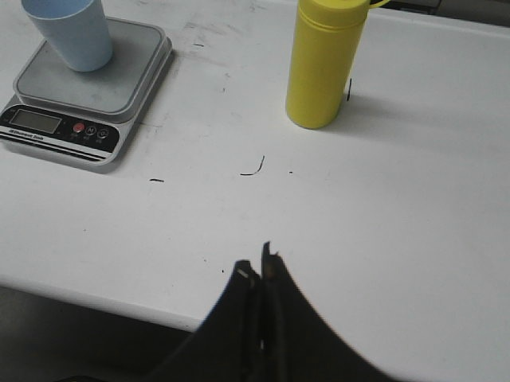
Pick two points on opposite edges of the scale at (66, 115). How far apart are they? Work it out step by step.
Physical size ~ 15.0 cm
Edge pixels: (30, 59), (140, 116)
Size in pixels = sqrt((140 - 30)**2 + (116 - 59)**2) = 124 px
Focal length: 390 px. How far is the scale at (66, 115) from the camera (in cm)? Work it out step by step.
Distance = focal length * physical size / size in pixels = 390 * 15.0 / 124 = 47.2 cm
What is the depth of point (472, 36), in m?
0.546
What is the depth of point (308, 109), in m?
0.440
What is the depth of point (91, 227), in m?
0.401
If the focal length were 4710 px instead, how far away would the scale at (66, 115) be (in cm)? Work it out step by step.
Distance = focal length * physical size / size in pixels = 4710 * 15.0 / 124 = 569.8 cm
